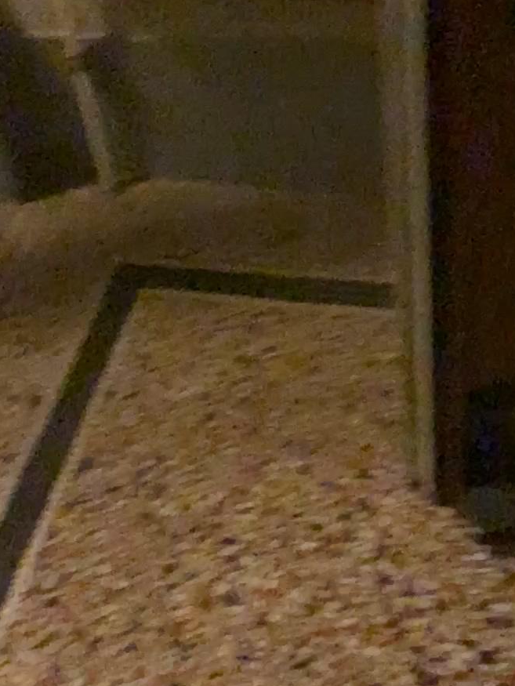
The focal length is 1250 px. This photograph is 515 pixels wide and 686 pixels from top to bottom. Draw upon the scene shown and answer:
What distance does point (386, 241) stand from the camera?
6.31 ft

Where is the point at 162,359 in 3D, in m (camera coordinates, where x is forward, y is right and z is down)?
(1.91, -0.14, 0.02)

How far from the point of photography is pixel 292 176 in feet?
6.97

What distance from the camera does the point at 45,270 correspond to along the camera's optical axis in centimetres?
208

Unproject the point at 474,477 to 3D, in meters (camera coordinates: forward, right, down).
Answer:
(1.57, 0.27, 0.17)

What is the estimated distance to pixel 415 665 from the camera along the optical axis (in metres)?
1.51

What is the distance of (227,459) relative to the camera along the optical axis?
1.77 meters

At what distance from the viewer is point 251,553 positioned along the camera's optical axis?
5.42 feet

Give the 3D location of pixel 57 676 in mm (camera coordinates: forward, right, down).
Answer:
(1545, -243, 405)

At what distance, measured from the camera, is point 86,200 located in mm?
2203

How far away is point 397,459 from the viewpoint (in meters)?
1.73

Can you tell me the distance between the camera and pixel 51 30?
2.02 meters
